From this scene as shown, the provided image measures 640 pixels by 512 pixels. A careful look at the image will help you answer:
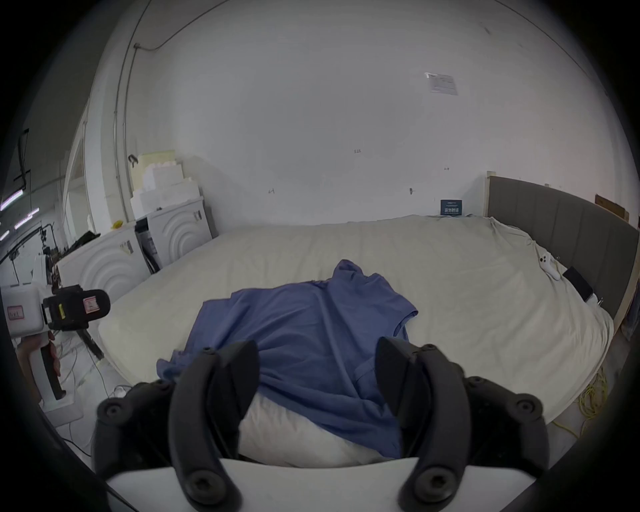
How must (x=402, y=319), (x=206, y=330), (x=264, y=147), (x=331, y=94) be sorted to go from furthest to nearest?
(x=264, y=147) > (x=331, y=94) > (x=206, y=330) > (x=402, y=319)

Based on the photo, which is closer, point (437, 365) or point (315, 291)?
point (437, 365)

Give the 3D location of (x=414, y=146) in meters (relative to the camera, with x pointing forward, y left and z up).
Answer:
(1.011, -0.617, 0.721)

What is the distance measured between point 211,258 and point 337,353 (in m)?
0.850

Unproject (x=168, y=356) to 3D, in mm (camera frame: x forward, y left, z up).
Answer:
(338, 387, -255)

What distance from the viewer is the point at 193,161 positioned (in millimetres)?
1321

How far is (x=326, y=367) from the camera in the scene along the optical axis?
12.31 inches

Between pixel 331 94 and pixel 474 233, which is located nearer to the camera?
pixel 474 233

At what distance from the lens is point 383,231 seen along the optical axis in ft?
3.132

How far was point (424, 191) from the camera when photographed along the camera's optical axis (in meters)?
1.117

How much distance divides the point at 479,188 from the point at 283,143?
145.4 centimetres

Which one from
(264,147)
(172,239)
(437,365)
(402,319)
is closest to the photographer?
(437,365)

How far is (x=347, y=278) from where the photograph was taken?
0.534m

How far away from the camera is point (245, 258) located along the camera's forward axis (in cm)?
83.7

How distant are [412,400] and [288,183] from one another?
4.535 feet

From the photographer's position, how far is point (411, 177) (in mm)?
1103

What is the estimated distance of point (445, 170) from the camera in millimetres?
1023

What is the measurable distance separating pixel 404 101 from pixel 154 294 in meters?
1.764

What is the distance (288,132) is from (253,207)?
2.051 feet

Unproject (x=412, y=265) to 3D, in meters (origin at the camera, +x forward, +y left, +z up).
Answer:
(0.600, -0.316, -0.032)

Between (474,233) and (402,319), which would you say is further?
(474,233)

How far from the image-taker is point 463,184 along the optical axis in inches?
40.34

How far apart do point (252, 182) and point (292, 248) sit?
2.602ft
